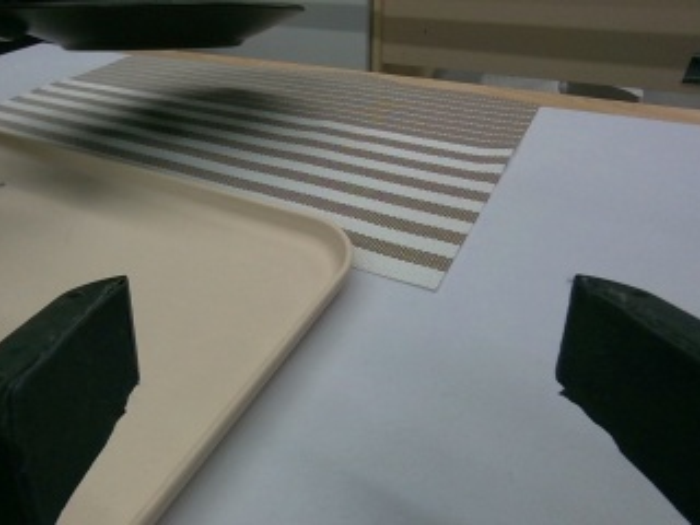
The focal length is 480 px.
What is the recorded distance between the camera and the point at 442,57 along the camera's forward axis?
139.1 cm

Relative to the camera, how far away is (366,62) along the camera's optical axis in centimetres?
146.2

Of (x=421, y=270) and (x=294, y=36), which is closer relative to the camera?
(x=421, y=270)

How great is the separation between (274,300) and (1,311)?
0.124 m

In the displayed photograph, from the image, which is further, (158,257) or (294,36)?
(294,36)

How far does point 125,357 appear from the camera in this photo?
0.086 m

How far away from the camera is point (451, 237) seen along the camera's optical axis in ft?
0.807

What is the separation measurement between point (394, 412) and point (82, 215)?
0.685ft

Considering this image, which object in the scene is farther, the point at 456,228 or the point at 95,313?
the point at 456,228

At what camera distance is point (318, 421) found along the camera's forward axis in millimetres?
162

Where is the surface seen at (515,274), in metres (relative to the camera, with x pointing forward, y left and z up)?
(0.224, -0.075, -0.006)

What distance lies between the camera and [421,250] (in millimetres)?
237

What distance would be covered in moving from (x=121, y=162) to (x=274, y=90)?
166 mm

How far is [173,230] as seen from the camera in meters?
0.247

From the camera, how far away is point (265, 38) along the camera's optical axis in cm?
155.5

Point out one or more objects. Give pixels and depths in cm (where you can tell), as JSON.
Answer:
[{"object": "black plate", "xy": [160, 22]}, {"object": "placemat", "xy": [368, 143], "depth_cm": 33.4}]

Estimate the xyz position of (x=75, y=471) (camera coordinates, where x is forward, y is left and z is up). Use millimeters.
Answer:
(69, 42, -32)

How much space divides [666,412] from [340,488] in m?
0.096
